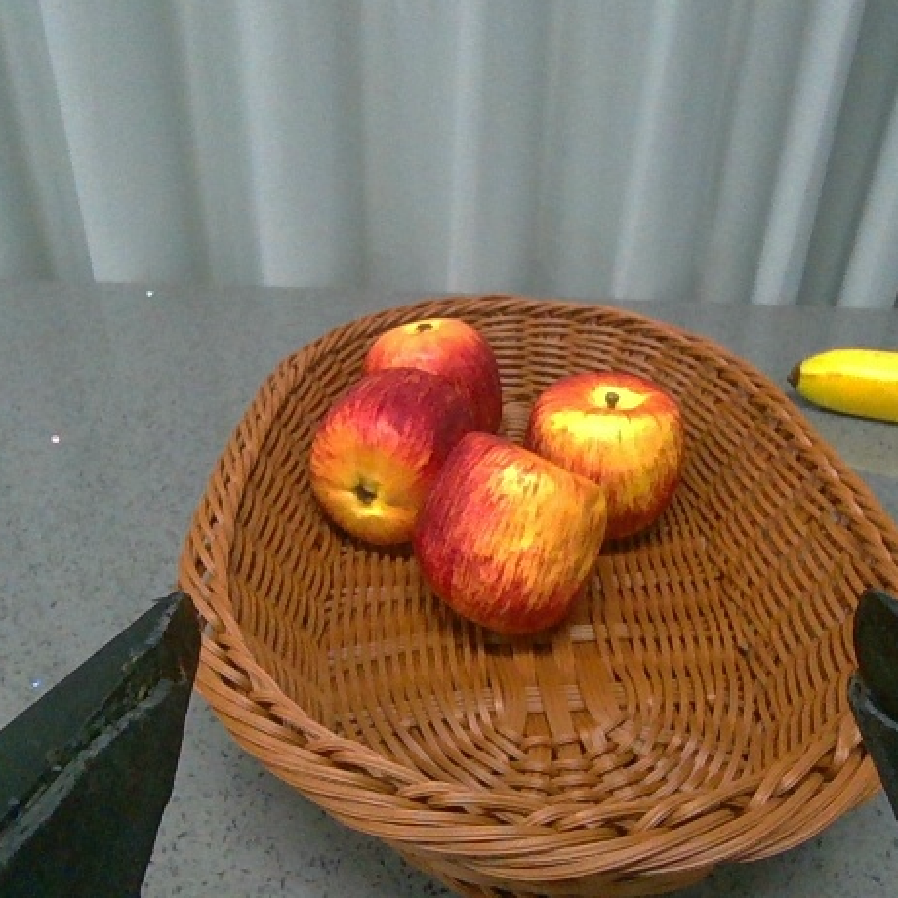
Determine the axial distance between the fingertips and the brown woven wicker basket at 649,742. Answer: 0.090 metres in the pointing direction.
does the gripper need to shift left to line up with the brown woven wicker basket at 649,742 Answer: nope
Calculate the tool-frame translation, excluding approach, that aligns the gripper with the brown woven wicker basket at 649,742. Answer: It's 0.058 metres right and 0.139 metres down in the gripper's frame.
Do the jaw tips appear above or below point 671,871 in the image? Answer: The jaw tips appear above point 671,871 in the image.
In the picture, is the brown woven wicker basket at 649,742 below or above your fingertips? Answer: The brown woven wicker basket at 649,742 appears below the fingertips in the picture.
